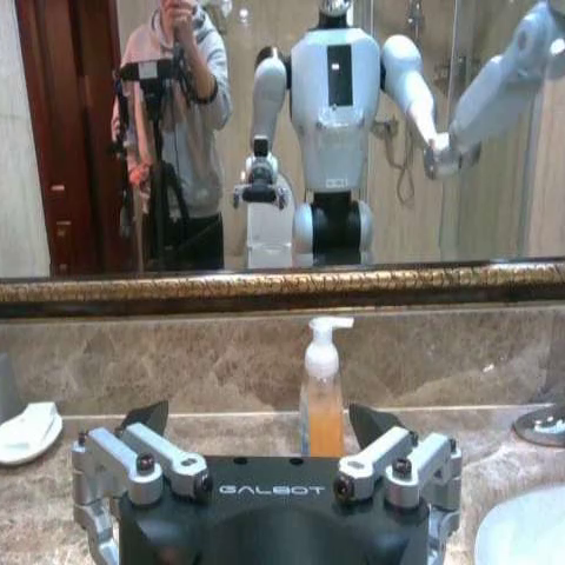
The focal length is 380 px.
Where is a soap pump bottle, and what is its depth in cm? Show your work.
Pixel: (320, 389)
Edges: (302, 385), (341, 388)
Size in pixels = sqrt((341 - 302)^2 + (388 - 385)^2) = 39 px
Physical size ≈ 4.0 cm
Depth = focal length * physical size / size in pixels = 380 * 4.0 / 39 = 39.0 cm
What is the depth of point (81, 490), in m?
0.138
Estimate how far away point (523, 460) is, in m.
0.407
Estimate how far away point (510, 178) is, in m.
1.851
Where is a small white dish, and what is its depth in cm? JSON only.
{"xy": [25, 438], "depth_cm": 44.4}
